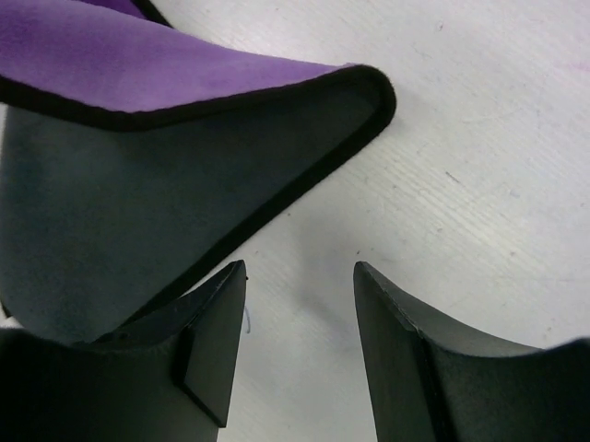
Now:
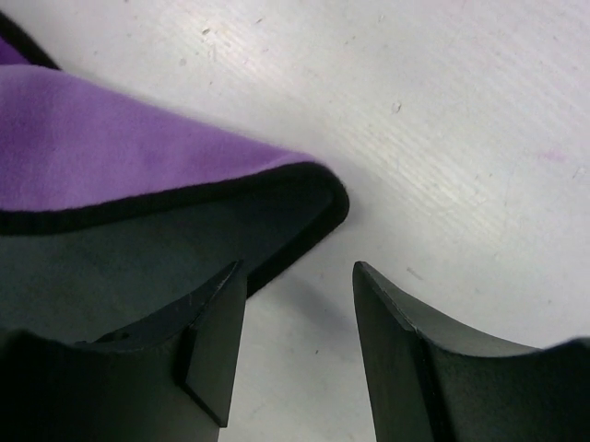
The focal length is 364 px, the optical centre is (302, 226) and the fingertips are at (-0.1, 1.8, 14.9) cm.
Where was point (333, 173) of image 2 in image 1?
[382, 74]
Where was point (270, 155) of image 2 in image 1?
[323, 68]
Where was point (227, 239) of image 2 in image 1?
[283, 144]
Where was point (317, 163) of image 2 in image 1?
[368, 65]
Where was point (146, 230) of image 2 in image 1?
[211, 135]
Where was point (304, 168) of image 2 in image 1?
[356, 70]
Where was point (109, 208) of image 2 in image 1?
[179, 111]
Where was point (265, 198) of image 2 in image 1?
[319, 105]
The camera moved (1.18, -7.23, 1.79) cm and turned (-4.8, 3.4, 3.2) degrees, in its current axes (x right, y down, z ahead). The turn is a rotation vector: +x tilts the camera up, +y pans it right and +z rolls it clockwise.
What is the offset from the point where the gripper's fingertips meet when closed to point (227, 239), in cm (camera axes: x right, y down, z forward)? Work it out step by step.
In image 1: (283, 144)
Lens distortion: small
Corrected for the turn = (283, 144) rotated by (4.8, -3.4, -3.2) degrees = (255, 113)
Shift in y = 113 - 239 = -126 px
Pixels from centre = 113 - 226 = -113 px
Depth = (focal length * move down - pixels from centre * move ahead) / shift = (364 * (-7.23) - (-113) * 1.79) / (-126) = (-2631.72 - (-202.27)) / (-126) = -2429.45 / (-126) = 19.3 cm
Right of the camera = (x - centre x) * depth / focal length = (227 - 302) * 19.3 / 364 = -4.0 cm
Down from the camera = (y - centre y) * depth / focal length = (239 - 226) * 19.3 / 364 = 0.7 cm
Offset = (right, down, depth) - fingertips = (-4.0, 0.7, 19.3) - (-0.1, 1.8, 14.9) = (-3.9, -1.1, 4.4) cm
Between the fingers? no
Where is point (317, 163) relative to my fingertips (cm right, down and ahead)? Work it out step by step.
In image 1: (368, 65)
Lens distortion: small
Corrected for the turn = (368, 65) rotated by (4.8, -3.4, -3.2) degrees = (338, 26)
Shift in y = 26 - 163 = -137 px
Pixels from centre = 26 - 226 = -200 px
Depth = (focal length * move down - pixels from centre * move ahead) / shift = (364 * (-7.23) - (-200) * 1.79) / (-137) = (-2631.72 - (-358)) / (-137) = -2273.72 / (-137) = 16.6 cm
Right of the camera = (x - centre x) * depth / focal length = (317 - 302) * 16.6 / 364 = 0.7 cm
Down from the camera = (y - centre y) * depth / focal length = (163 - 226) * 16.6 / 364 = -2.9 cm
Offset = (right, down, depth) - fingertips = (0.7, -2.9, 16.6) - (-0.1, 1.8, 14.9) = (0.8, -4.7, 1.7) cm
Between the fingers? no
